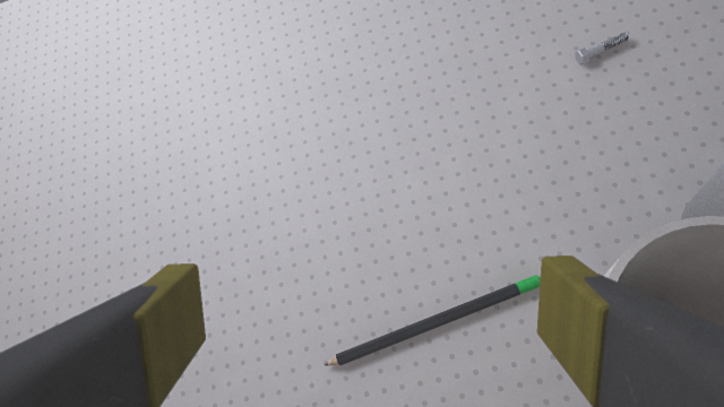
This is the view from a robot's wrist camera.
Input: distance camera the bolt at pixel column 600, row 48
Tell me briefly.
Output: Around 11.4 inches.
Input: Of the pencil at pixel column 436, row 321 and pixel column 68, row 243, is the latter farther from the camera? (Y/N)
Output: Y
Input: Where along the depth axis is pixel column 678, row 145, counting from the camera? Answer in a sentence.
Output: The depth is 10.6 inches.
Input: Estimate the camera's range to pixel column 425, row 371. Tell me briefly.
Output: 10.3 inches.
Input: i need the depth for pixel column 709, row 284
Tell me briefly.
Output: 7.7 inches, roughly.
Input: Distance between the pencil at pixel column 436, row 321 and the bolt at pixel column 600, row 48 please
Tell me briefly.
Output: approx 8.0 inches
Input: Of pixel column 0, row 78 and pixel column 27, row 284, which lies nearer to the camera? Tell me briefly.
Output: pixel column 27, row 284
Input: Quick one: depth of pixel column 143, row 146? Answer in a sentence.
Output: It's roughly 14.0 inches from the lens.
